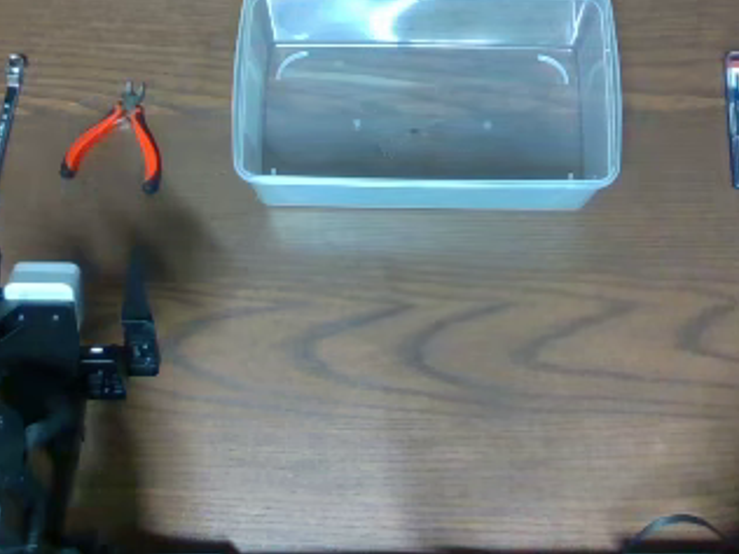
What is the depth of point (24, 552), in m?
0.62
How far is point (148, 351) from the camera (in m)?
0.72
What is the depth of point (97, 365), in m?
0.69
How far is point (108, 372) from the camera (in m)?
0.70
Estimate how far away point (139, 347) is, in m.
0.72
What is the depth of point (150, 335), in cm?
71.9
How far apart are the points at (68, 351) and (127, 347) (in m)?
0.04
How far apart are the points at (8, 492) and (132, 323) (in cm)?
14.9
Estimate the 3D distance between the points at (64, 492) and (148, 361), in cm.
10.9
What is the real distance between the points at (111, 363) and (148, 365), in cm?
5.5
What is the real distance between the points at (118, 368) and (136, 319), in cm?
3.4
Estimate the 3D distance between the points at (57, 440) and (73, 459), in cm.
2.0
